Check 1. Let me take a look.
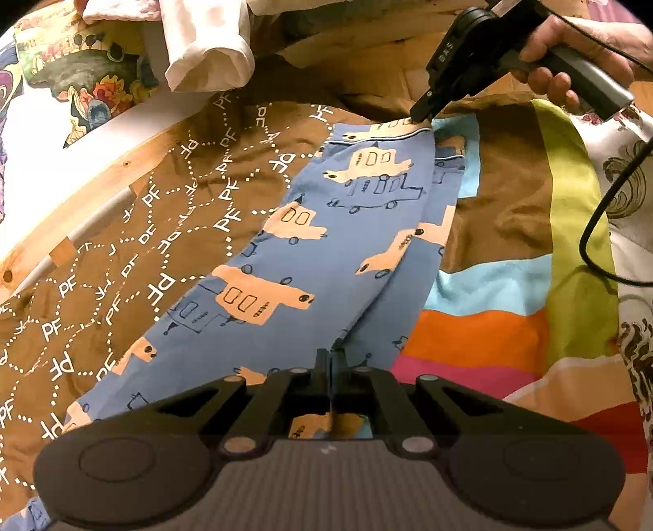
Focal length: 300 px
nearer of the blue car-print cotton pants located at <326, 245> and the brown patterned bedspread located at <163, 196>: The blue car-print cotton pants.
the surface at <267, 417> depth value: 7.1 centimetres.
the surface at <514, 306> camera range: 16.3 centimetres.
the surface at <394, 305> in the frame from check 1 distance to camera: 20.0 centimetres.
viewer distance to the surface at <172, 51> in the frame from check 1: 29.5 centimetres.
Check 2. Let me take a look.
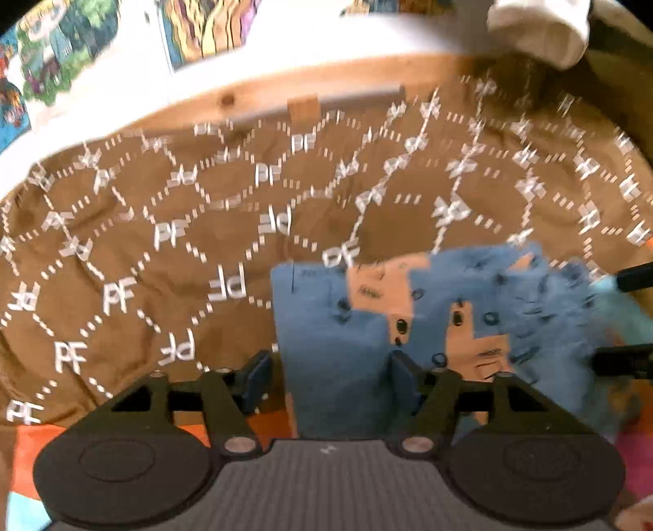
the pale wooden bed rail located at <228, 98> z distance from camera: 35.8 centimetres.
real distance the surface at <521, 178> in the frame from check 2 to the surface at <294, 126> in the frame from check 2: 28.9 centimetres.
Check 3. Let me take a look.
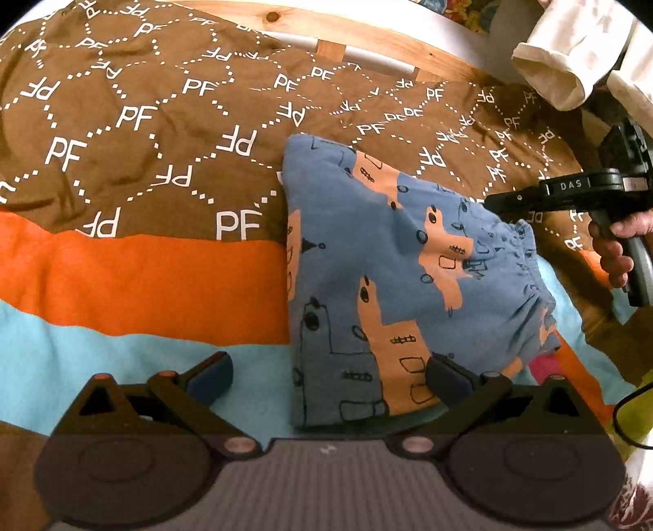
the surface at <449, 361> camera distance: 11.9 centimetres.
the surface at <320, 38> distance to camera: 36.9 centimetres.
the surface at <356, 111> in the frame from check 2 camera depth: 39.8 centimetres.
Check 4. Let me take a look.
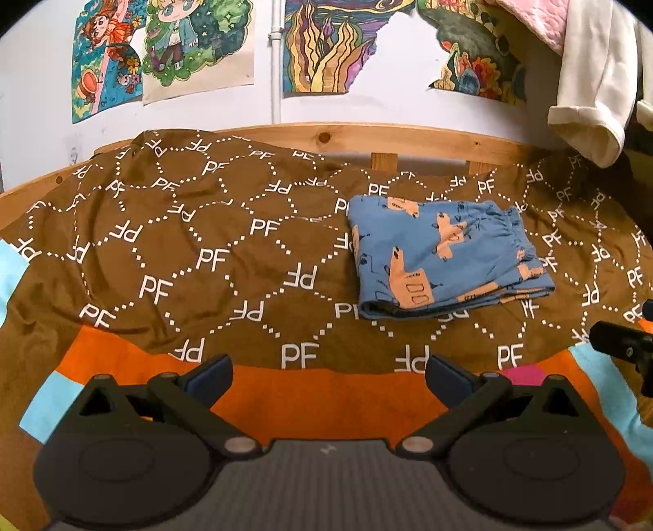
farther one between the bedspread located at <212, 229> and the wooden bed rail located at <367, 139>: The wooden bed rail.
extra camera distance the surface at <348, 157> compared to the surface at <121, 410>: 43.9 centimetres.
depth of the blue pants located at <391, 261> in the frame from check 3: 17.5 centimetres.
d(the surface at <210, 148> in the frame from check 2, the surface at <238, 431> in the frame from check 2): 35.2 centimetres.
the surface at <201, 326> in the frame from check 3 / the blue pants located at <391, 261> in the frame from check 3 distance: 11.3 centimetres.
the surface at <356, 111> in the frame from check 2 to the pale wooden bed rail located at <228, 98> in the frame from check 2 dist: 18.8 centimetres.
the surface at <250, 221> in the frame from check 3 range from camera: 19.8 centimetres.
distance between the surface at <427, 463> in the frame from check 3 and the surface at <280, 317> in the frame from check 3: 12.6 centimetres.
